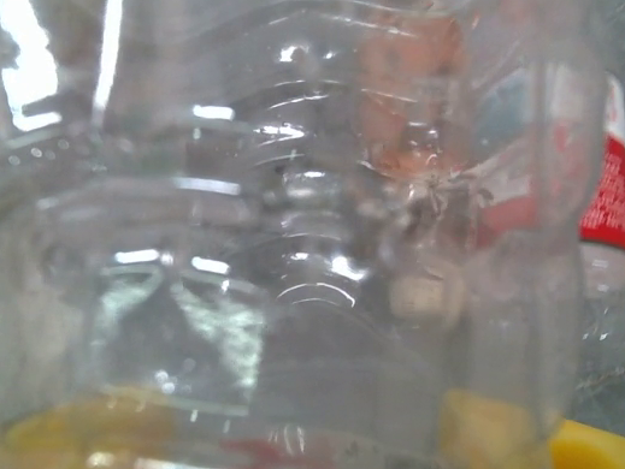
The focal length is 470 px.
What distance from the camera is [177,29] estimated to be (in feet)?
0.89

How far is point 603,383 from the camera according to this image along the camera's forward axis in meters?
0.21

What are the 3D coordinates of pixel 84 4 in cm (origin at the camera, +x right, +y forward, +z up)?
(-13.2, 26.7, 13.4)

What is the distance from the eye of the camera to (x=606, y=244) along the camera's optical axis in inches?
6.96

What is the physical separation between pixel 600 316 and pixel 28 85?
32.1 cm

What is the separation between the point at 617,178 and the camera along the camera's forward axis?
189 millimetres

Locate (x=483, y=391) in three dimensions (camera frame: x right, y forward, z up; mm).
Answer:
(75, 209, -69)

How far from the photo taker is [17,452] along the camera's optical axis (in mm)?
68

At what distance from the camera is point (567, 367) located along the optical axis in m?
0.21

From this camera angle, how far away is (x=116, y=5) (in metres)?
0.27

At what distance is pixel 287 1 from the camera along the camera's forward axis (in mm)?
280

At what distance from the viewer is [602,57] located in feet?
0.93

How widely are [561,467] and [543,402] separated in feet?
0.49

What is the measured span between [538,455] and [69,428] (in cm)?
7.3

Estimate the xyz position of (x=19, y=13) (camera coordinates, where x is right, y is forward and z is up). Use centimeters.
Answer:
(-16.8, 26.3, 12.7)
